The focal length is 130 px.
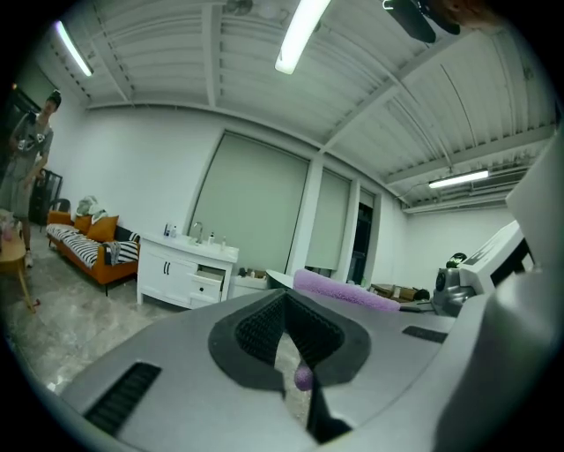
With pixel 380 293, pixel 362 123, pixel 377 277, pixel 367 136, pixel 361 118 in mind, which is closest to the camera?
pixel 361 118

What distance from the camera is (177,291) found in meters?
1.014

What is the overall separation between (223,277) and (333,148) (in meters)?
2.481

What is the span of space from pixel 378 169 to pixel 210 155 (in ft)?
10.296

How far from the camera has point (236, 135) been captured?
1.896m

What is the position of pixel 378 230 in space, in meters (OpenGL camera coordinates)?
(2.103, -0.147, -2.603)

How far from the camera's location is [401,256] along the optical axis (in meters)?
2.881

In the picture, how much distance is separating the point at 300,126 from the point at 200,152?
1589 mm

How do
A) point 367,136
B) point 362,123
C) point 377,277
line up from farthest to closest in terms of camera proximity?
point 377,277
point 367,136
point 362,123

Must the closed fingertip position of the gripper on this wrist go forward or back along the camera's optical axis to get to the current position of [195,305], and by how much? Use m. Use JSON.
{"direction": "forward", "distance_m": 0.932}

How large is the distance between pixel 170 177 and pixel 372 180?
3685 millimetres

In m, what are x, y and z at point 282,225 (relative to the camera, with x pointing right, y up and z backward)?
(-0.023, -0.020, -2.091)

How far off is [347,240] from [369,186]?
4.453ft

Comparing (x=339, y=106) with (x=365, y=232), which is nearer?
(x=339, y=106)

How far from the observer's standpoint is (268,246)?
2.001 metres

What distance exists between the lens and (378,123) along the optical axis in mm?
1420

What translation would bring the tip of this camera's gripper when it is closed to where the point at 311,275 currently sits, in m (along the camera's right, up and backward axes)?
(0.022, -0.003, -0.029)

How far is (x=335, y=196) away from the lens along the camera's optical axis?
2.439m

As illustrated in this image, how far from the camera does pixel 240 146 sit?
6.297 ft

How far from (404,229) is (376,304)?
436.1 cm

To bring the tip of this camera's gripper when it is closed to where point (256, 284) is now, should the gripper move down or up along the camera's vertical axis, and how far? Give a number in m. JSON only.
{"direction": "down", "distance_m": 0.775}

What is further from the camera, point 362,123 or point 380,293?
point 380,293

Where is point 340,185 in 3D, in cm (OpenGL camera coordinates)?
(113.6, 77.1, -250.1)

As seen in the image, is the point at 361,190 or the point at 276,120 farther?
the point at 361,190

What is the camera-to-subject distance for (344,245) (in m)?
2.378

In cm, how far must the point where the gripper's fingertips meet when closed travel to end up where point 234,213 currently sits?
190.2

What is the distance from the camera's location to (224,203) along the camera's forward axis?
1813mm
